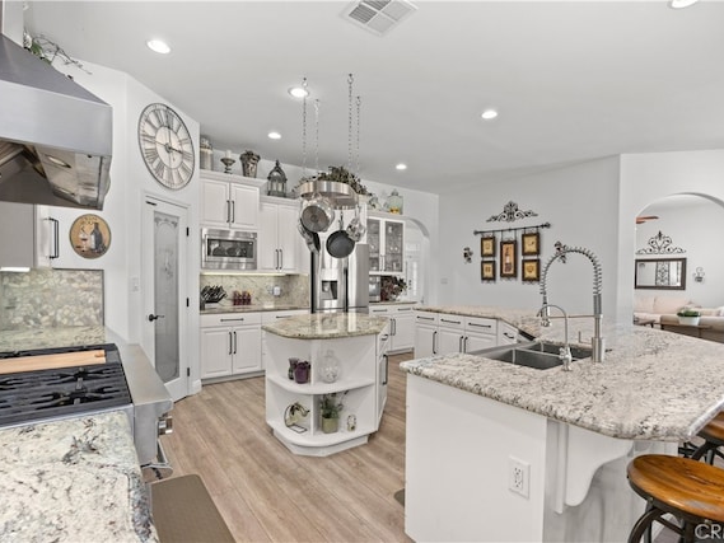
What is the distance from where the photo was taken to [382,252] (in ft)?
19.8

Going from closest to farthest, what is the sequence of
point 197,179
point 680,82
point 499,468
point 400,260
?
point 499,468 < point 680,82 < point 197,179 < point 400,260

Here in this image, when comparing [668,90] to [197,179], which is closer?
[668,90]

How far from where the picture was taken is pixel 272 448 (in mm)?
2782

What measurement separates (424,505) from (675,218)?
1034cm

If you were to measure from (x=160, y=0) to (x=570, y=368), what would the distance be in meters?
2.91

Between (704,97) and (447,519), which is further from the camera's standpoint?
(704,97)

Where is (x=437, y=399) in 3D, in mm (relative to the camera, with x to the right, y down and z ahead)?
(336, 576, 1691)

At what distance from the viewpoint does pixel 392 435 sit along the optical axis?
3.03 metres

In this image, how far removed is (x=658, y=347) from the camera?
2150 millimetres

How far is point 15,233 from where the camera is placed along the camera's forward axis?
6.37 feet

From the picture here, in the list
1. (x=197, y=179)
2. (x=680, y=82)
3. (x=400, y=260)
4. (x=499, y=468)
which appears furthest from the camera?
(x=400, y=260)

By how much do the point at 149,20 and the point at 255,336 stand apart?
3239 mm

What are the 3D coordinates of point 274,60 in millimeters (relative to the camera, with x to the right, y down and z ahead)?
(-648, -1557, 2765)

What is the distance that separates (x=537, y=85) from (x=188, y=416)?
4.14 m

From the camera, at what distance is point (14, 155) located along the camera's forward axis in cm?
138

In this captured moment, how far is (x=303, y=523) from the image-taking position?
1976 millimetres

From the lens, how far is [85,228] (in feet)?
9.35

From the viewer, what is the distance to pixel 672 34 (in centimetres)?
244

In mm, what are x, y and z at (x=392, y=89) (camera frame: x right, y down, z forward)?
(257, -1542, 3187)

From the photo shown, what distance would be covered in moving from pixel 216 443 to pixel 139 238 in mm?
1800

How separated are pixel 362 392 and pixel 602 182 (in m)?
4.42

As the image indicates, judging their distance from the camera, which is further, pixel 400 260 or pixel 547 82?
pixel 400 260
